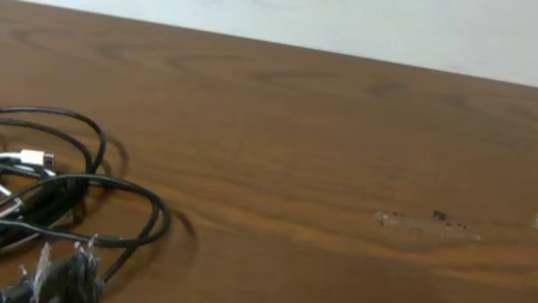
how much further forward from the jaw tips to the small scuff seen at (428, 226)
21.9 cm
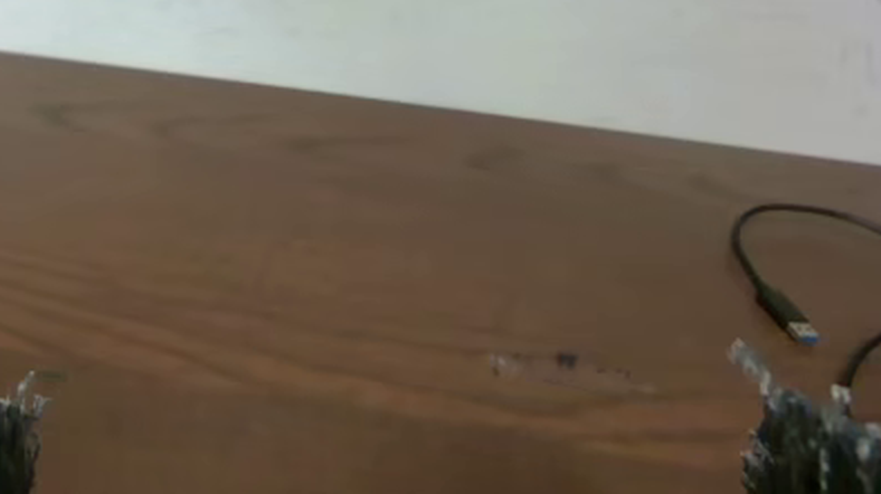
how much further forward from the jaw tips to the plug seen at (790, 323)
26.3 cm
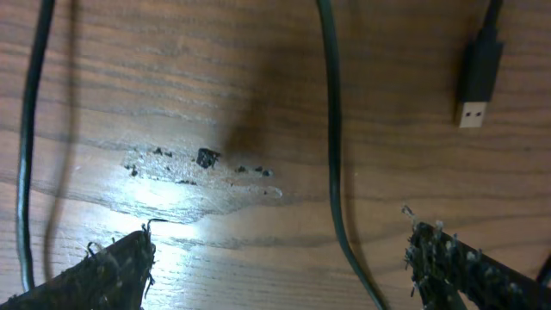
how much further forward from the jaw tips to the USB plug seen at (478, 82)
6.3 cm
